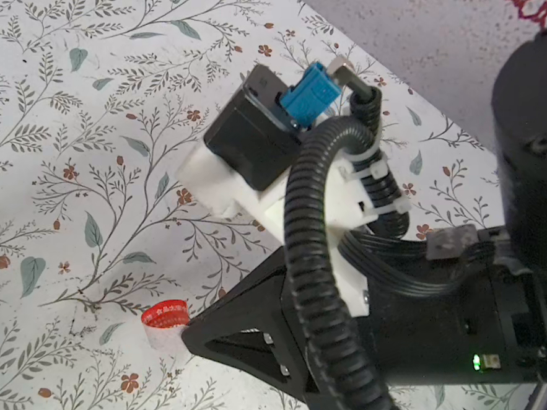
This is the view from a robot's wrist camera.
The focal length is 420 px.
(1) Could you estimate how much farther the spot at pixel (172, 161) is from the camera than the spot at pixel (57, 288) (millimeters)? Digits only.
Solution: 91
(2) Using depth, how far is the spot at pixel (57, 288) from the spot at pixel (510, 315) (millimeters)? Digits only.
Solution: 281
(3) So which is further, the spot at pixel (510, 315) or the spot at pixel (141, 212)?
Solution: spot at pixel (141, 212)
(4) Give me the range from the camera to the spot at pixel (253, 199). Measure in millimeters. Digits only.
Solution: 164
